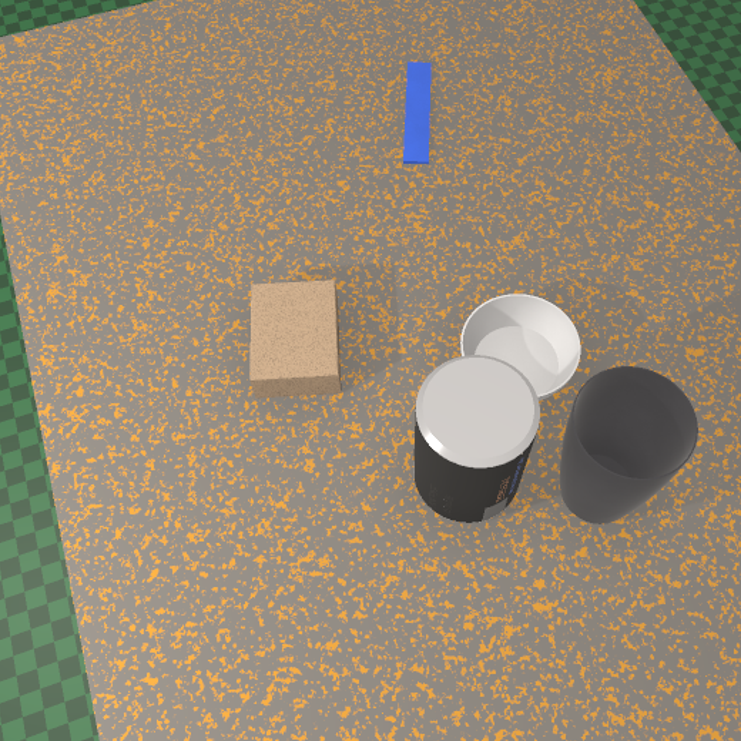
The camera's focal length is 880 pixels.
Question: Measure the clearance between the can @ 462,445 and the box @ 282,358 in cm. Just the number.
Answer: 7.2

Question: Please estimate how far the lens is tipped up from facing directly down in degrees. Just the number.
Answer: 28

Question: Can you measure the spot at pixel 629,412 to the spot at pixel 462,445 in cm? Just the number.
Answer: 13.1

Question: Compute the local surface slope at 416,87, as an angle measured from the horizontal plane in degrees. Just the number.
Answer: 0

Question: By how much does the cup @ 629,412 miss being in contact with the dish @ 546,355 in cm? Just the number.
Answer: 3.7

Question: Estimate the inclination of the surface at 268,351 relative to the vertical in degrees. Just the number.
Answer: 90

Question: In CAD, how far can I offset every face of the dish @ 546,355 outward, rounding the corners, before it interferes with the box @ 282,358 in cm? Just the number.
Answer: 8.8

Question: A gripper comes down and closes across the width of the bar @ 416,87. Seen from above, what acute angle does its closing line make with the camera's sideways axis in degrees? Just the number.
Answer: 6

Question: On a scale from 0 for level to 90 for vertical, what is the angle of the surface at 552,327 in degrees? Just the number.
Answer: 66

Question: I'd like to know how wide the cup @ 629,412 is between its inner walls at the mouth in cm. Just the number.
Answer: 7.1

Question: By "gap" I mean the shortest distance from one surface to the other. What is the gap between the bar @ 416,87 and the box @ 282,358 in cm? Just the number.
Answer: 14.7

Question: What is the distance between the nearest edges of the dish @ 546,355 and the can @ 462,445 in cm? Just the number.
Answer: 1.6

